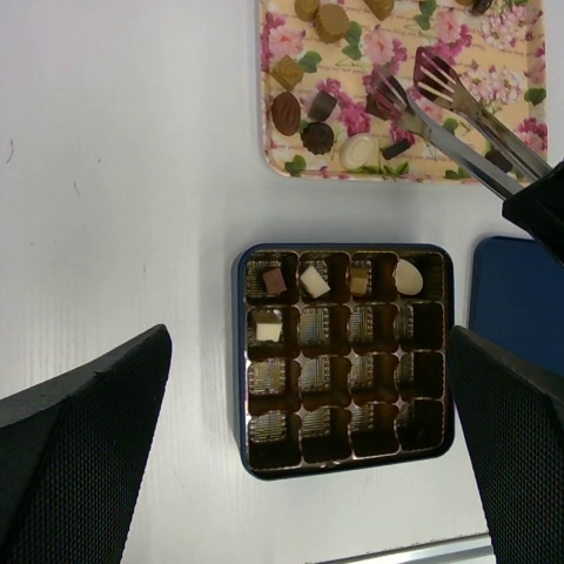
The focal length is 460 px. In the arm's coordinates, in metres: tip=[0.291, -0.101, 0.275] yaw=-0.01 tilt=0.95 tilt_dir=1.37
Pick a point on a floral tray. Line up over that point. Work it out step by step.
Floral tray: pixel (496, 47)
Spot straight below the gripper: (237, 320)
Error right in the image ≈ 0.261 m
Error up in the image ≈ 0.274 m
Image right, in the arm's axes = (cos(yaw), sin(yaw)) = (cos(-0.01), sin(-0.01)) = (1.000, -0.010)
Image up, in the arm's axes = (-sin(yaw), cos(yaw)) = (0.010, 1.000)
Move = error right · image right + error up · image up = 0.261 · (1.000, -0.010) + 0.274 · (0.010, 1.000) = (0.264, 0.271) m
Goal = tip + move = (0.291, -0.101) + (0.264, 0.271) = (0.555, 0.170) m
Distance to move = √(0.264² + 0.271²) = 0.378 m
Lined up before moving (within 0.02 m)? 0.378 ≥ 0.02, so no
